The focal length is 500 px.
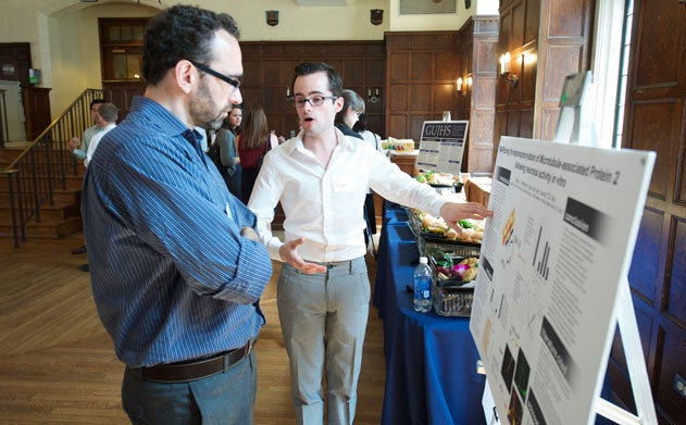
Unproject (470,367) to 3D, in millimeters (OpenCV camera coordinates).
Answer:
(439, 536, 1722)

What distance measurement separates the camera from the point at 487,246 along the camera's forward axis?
4.30 feet

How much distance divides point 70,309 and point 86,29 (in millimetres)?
11168

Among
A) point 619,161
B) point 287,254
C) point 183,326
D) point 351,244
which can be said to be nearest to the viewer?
point 619,161

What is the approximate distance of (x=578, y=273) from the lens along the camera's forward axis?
699mm

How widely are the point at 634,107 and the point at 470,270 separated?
1.53 m

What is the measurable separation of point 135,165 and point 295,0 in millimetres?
11238

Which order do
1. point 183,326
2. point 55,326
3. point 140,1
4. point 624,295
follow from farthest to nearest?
1. point 140,1
2. point 55,326
3. point 183,326
4. point 624,295

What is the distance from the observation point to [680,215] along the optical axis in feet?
7.27

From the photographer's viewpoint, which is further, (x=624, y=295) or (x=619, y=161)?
(x=624, y=295)

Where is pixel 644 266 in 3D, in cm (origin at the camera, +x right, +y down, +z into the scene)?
(150, 27, 249)

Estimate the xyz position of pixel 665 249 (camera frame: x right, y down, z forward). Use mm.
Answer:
(1498, 172, 2316)

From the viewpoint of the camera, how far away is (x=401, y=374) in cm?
192

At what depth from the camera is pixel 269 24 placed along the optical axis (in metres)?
11.4

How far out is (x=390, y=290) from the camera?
241 cm

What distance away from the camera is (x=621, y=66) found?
4.05 metres

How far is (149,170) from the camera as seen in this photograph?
101 centimetres

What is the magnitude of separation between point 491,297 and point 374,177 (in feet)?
3.17

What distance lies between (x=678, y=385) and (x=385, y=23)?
1047cm

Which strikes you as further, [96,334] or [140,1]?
[140,1]

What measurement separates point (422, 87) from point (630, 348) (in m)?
10.8

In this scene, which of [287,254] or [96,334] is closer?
[287,254]

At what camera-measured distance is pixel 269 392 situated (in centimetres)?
282
